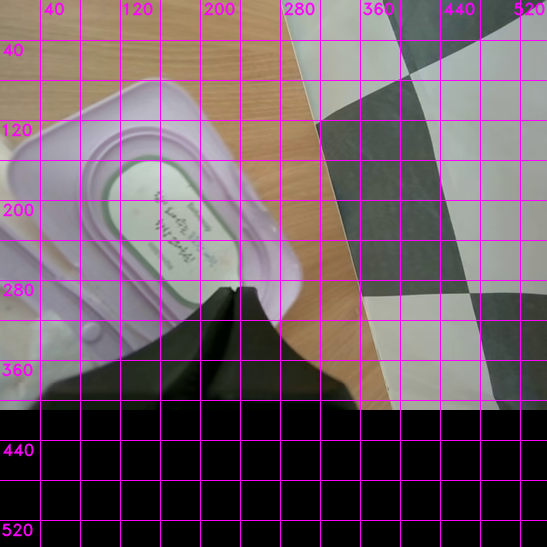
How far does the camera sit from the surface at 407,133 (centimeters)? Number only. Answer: 23.9
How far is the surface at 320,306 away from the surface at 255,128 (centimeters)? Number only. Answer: 14.4
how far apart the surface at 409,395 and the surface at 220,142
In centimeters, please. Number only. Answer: 24.8
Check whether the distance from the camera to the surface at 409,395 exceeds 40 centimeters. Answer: no
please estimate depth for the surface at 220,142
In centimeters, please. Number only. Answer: 22.9
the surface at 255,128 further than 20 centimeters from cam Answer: yes
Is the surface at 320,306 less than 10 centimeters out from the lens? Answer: no
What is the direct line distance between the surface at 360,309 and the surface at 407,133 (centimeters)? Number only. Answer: 14.7
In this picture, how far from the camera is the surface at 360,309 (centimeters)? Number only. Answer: 27.8
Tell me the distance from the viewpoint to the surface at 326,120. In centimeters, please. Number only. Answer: 28.4
